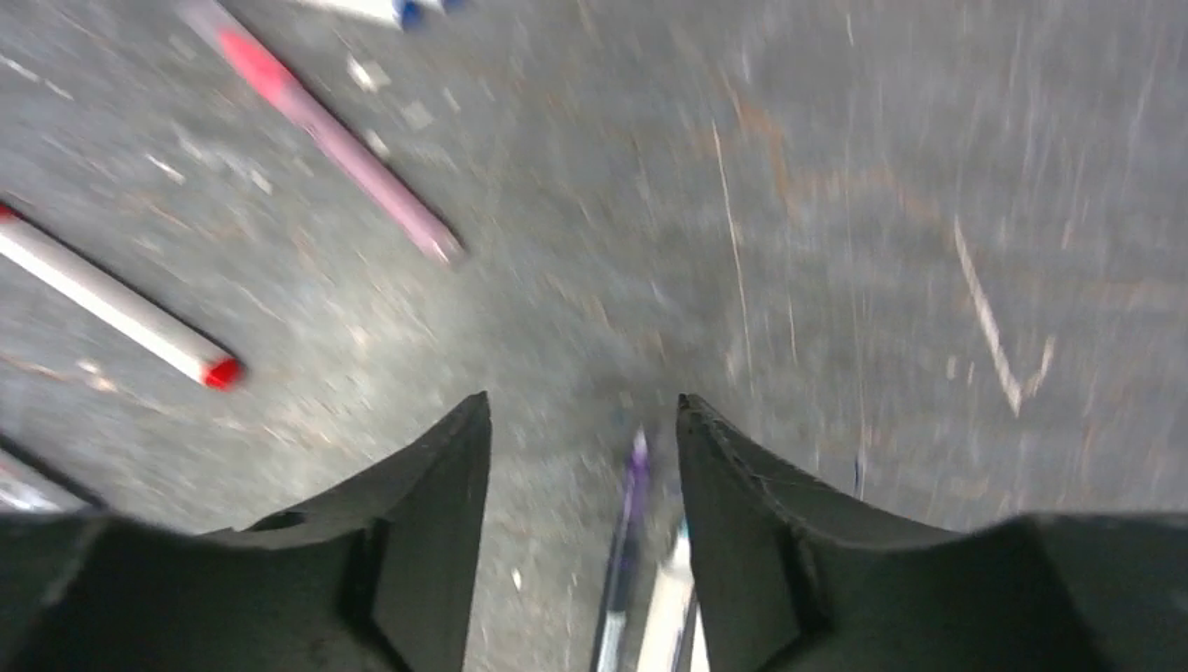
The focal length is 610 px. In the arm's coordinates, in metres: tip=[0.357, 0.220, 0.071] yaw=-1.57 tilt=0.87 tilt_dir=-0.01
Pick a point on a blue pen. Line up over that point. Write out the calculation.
Blue pen: pixel (629, 531)
Where the gripper would land: (585, 383)
Error right in the picture ~ 0.015 m
Error up in the picture ~ -0.052 m
Picture right, in the arm's axes = (cos(yaw), sin(yaw)) = (cos(-1.57), sin(-1.57)) = (0.001, -1.000)
Picture up, in the arm's axes = (-sin(yaw), cos(yaw)) = (1.000, 0.001)
Move = error right * picture right + error up * picture up = 0.015 * (0.001, -1.000) + (-0.052) * (1.000, 0.001) = (-0.052, -0.015) m
New position = tip + move = (0.357, 0.220) + (-0.052, -0.015) = (0.305, 0.205) m
Distance to move = sqrt((-0.052)**2 + (-0.015)**2) = 0.054 m
Lined up before the move (within 0.02 m)? 0.054 >= 0.02, so no
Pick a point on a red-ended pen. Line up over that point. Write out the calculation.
Red-ended pen: pixel (332, 139)
Where the gripper would land: (585, 383)
Error right in the picture ~ -0.087 m
Error up in the picture ~ 0.085 m
Picture right, in the arm's axes = (cos(yaw), sin(yaw)) = (cos(-1.57), sin(-1.57)) = (0.001, -1.000)
Picture up, in the arm's axes = (-sin(yaw), cos(yaw)) = (1.000, 0.001)
Move = error right * picture right + error up * picture up = -0.087 * (0.001, -1.000) + 0.085 * (1.000, 0.001) = (0.085, 0.087) m
New position = tip + move = (0.357, 0.220) + (0.085, 0.087) = (0.442, 0.307) m
Distance to move = sqrt(0.085**2 + 0.087**2) = 0.122 m
Lined up before the move (within 0.02 m)? 0.122 >= 0.02, so no
